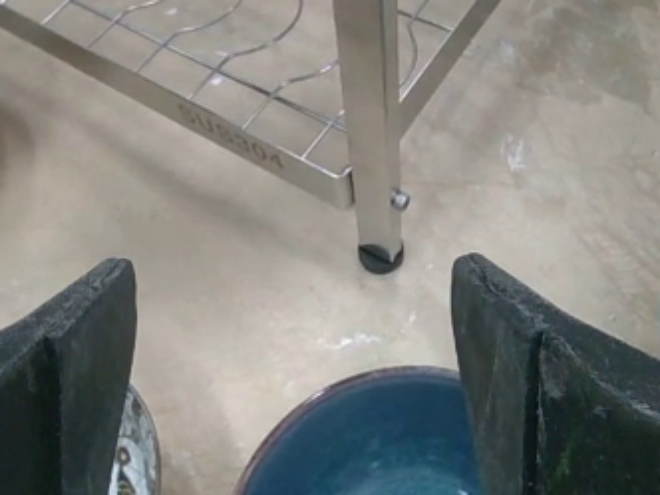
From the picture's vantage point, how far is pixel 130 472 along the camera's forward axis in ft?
1.00

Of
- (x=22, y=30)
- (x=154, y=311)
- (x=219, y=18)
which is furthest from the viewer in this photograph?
(x=219, y=18)

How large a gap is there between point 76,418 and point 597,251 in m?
0.33

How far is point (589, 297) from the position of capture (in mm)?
383

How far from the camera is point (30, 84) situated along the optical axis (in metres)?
0.49

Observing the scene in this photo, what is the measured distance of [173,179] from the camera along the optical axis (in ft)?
1.45

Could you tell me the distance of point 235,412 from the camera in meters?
0.38

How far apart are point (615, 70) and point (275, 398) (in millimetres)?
262

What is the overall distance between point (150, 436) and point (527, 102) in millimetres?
270

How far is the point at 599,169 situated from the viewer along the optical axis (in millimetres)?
415

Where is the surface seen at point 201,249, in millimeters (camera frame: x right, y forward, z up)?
(-69, 420, -1)

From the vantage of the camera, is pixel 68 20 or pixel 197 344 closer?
pixel 197 344

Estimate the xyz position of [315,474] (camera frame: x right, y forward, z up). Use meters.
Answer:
(-0.006, 0.323, -0.091)

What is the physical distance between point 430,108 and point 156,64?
0.577 ft

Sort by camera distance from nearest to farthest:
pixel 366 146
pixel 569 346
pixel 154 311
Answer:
pixel 569 346, pixel 366 146, pixel 154 311

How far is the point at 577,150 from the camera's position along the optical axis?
1.382ft

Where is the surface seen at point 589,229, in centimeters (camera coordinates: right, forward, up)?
(13.0, 39.9, 1.0)

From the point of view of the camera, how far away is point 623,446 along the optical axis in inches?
2.98

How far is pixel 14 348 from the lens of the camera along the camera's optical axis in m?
0.10

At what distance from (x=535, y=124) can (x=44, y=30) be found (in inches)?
10.86

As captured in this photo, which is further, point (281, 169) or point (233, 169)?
point (233, 169)

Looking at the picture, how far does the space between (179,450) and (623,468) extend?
0.32 meters

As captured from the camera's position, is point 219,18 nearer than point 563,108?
No
